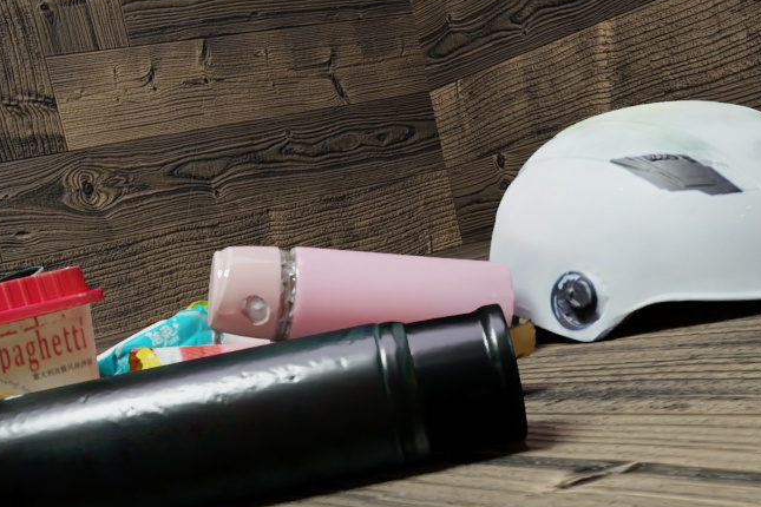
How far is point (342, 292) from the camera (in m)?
0.698
